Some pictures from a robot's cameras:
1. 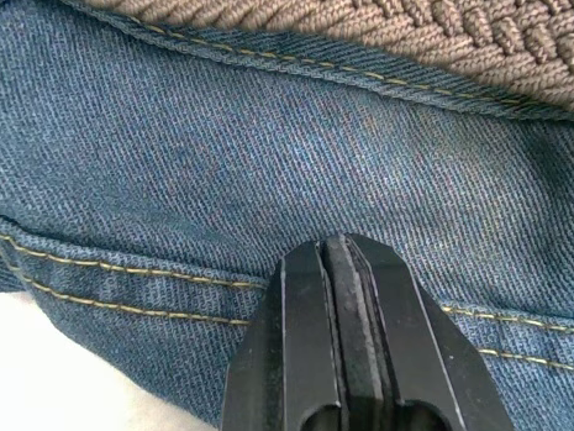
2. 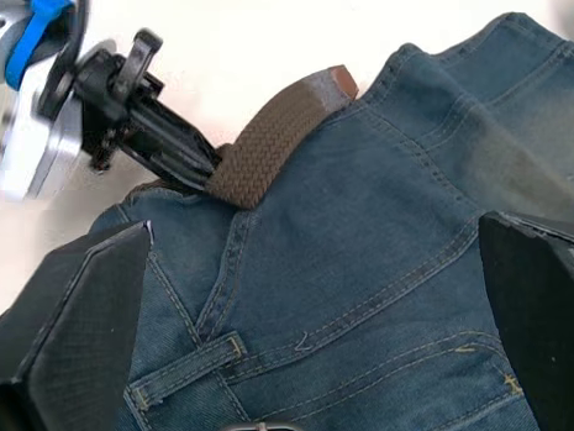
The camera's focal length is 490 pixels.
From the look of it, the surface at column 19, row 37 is 25.9 centimeters from the camera.
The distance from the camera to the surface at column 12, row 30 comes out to 25.3 centimeters.
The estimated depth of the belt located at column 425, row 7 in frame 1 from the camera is 7.9 centimeters.
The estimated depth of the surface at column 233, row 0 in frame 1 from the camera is 8.2 centimeters.
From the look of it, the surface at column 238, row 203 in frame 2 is 29.8 centimeters from the camera.
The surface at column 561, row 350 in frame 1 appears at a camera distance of 8.9 centimeters.
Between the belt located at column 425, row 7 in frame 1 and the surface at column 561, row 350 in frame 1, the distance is 6.7 centimeters.
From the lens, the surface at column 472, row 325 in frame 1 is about 9.1 centimeters away.
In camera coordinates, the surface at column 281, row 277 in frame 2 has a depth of 27.7 centimeters.
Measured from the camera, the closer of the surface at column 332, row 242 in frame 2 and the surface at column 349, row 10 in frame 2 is the surface at column 332, row 242 in frame 2.
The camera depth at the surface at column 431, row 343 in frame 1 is 6.3 centimeters.
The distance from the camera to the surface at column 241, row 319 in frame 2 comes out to 26.0 centimeters.
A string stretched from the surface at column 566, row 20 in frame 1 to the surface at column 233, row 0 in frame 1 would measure 5.4 centimeters.
